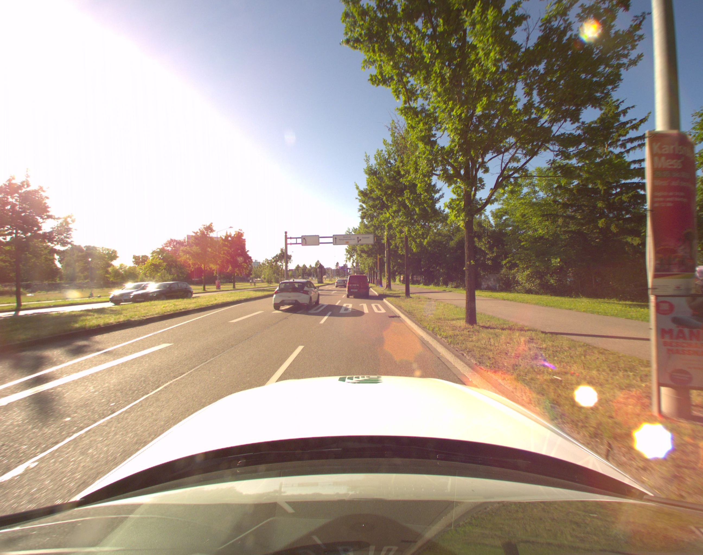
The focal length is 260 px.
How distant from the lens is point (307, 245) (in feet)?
113

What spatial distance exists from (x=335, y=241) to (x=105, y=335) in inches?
1029

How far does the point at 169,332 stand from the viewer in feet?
23.8

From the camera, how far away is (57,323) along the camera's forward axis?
7801mm

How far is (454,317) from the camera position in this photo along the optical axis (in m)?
8.86

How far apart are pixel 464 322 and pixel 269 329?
559 centimetres

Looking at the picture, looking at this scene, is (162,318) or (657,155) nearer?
(657,155)

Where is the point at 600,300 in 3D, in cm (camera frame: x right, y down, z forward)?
(1216, 119, 1310)

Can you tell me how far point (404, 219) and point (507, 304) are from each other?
7.16m

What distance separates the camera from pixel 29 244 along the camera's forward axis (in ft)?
57.9

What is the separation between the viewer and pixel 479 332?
6.27 meters

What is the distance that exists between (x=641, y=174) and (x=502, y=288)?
2541cm

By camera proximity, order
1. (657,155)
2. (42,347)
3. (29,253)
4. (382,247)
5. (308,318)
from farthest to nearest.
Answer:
(382,247) → (29,253) → (308,318) → (42,347) → (657,155)

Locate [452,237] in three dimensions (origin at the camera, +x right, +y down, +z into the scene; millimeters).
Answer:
(11662, -4617, 31954)

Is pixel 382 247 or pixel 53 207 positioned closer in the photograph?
pixel 53 207

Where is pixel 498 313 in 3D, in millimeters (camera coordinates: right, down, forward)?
(5003, 1321, 9270)

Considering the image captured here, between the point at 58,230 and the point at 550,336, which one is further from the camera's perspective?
the point at 58,230

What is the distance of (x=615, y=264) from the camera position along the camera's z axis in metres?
17.5

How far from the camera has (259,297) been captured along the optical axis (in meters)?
19.4

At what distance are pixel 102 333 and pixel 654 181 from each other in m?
11.3

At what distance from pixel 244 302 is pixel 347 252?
40470mm

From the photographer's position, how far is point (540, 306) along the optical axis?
34.3ft

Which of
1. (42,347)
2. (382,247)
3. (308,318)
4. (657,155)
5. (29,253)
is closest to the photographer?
(657,155)
